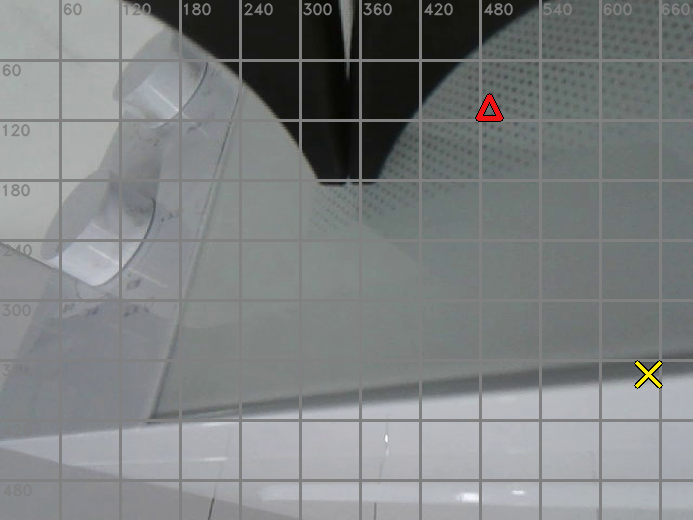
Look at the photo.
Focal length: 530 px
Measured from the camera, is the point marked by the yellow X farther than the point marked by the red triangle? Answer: Nope
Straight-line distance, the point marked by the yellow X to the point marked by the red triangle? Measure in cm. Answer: 6.1 cm
